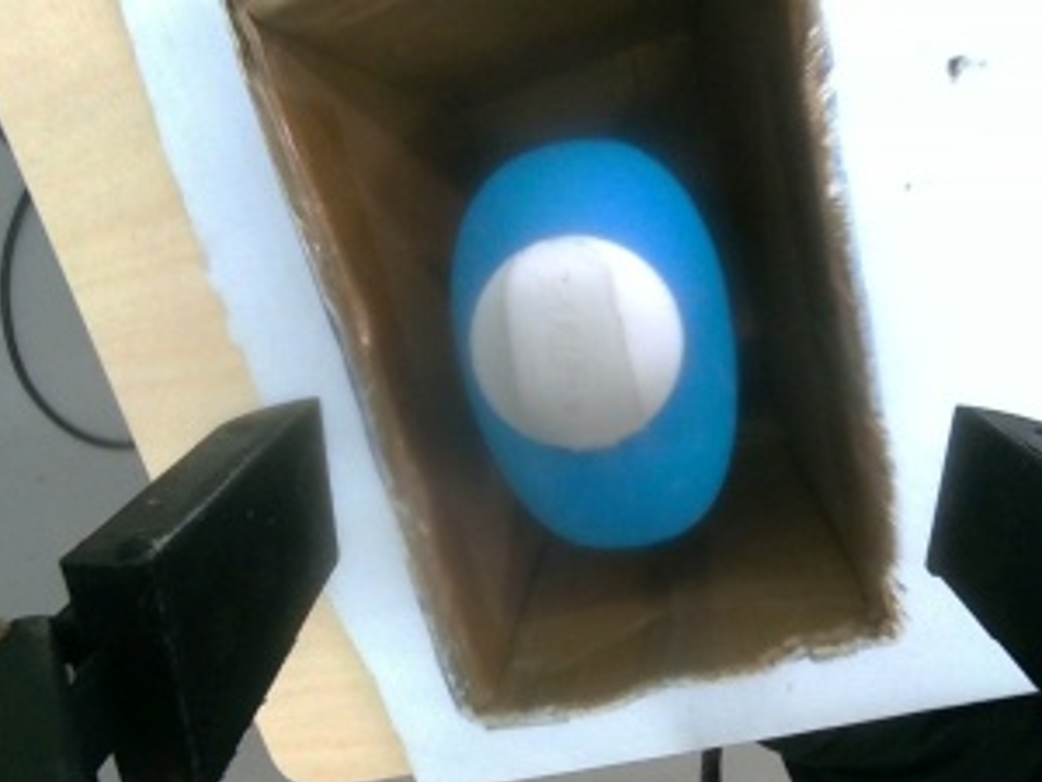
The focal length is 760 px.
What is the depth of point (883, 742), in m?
0.422
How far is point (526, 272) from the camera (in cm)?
10.8
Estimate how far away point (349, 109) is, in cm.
17.3
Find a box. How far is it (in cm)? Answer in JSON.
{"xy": [411, 88], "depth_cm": 21.9}
